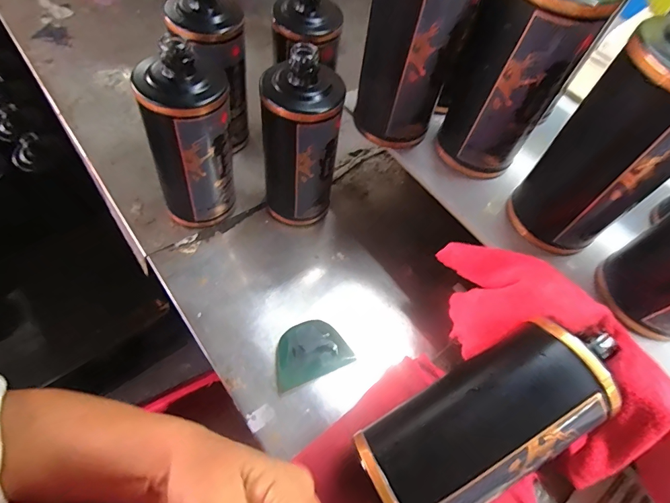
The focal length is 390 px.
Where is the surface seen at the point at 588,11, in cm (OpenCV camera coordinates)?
(17.0, -16.1, 25.9)

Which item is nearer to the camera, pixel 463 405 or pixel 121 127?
pixel 463 405

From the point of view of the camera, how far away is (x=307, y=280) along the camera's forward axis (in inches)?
17.03

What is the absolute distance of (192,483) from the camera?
182 millimetres

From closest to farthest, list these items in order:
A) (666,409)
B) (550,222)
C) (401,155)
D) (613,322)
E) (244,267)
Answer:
(666,409), (613,322), (550,222), (401,155), (244,267)

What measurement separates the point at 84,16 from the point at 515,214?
0.72 m

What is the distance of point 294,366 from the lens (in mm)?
376

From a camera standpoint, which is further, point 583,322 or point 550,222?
point 550,222

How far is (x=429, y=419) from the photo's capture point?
0.872 feet

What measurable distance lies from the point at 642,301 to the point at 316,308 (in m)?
0.28

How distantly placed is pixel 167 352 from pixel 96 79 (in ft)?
1.86

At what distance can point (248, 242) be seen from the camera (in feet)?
1.50

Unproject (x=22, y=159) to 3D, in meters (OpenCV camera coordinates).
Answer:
(-0.526, -0.155, 0.650)

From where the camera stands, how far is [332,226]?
484mm

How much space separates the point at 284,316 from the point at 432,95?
261 mm

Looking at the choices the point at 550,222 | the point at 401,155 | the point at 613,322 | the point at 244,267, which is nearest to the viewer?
the point at 613,322

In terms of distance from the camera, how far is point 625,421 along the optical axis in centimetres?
27.0

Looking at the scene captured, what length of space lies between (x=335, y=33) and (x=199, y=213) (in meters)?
0.25

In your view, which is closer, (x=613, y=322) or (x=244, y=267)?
(x=613, y=322)

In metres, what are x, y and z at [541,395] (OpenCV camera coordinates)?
(0.136, 0.094, 0.254)

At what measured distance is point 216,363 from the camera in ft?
1.23

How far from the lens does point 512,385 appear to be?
264 millimetres

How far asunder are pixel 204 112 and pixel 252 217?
162 millimetres
